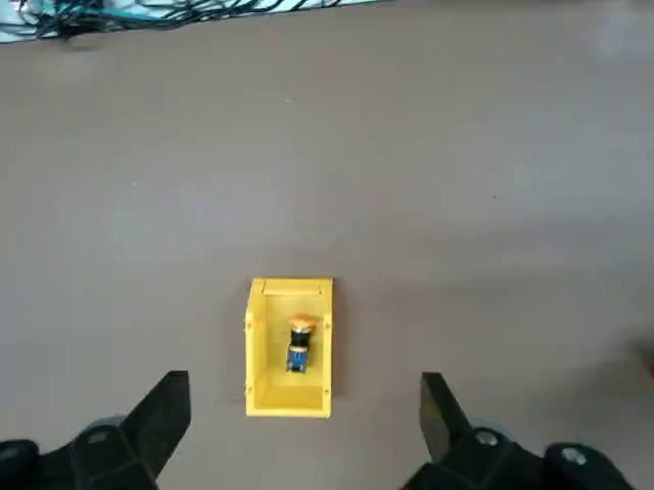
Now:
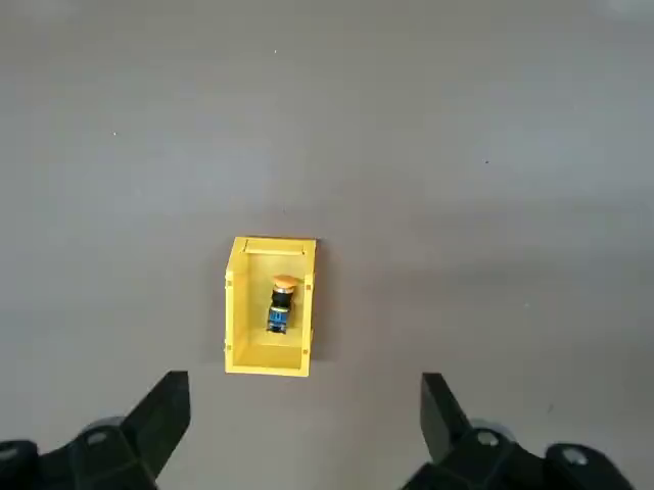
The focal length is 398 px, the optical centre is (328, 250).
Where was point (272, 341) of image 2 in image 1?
[292, 381]
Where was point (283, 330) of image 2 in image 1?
[303, 370]
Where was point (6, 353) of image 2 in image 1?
[28, 403]
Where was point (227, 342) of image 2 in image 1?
[248, 384]
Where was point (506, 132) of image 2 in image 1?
[511, 167]
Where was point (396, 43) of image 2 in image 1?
[401, 89]
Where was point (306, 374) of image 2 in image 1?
[327, 414]
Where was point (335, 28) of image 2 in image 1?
[342, 78]
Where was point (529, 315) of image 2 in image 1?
[548, 346]
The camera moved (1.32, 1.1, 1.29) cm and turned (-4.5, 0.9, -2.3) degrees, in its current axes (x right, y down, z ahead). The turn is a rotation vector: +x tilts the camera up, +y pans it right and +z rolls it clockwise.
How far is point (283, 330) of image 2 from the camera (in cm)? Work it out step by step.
Match in image 1: (303, 370)
Lens distortion: small
With the camera's turn undone = (303, 370) rotated by (4.5, -0.9, 2.3) degrees = (293, 336)
Shift in x = 293 - 283 = 10 px
Pixels from centre = 293 - 328 = -35 px
Depth = (focal length · move right - pixels from centre · move ahead) / shift = (398 · 1.32 - (-35) · 1.29) / 10 = (525.36 - (-45.15)) / 10 = 570.51 / 10 = 57.1 cm
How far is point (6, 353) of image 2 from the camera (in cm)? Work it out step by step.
Match in image 1: (28, 403)
Lens distortion: small
With the camera's turn undone = (28, 403) rotated by (4.5, -0.9, 2.3) degrees = (21, 358)
Shift in x = 21 - 6 = 15 px
Pixels from centre = 21 - 328 = -307 px
Depth = (focal length · move right - pixels from centre · move ahead) / shift = (398 · 1.32 - (-307) · 1.29) / 15 = (525.36 - (-396.03)) / 15 = 921.39 / 15 = 61.4 cm
